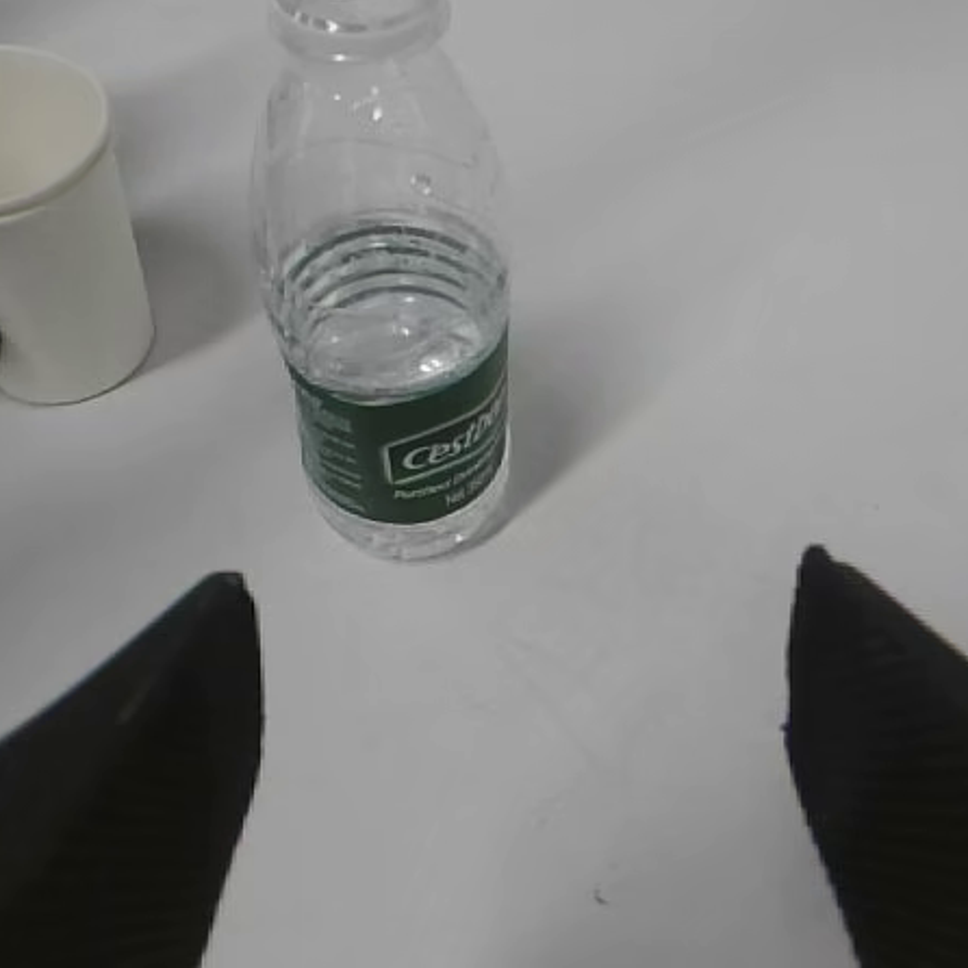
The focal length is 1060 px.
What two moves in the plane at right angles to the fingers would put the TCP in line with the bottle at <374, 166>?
left by 2.8 centimeters; up by 2.9 centimeters
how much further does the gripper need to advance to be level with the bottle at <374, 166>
11.6 centimeters
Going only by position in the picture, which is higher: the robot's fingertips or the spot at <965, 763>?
the robot's fingertips
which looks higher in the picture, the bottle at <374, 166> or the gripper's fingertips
the bottle at <374, 166>
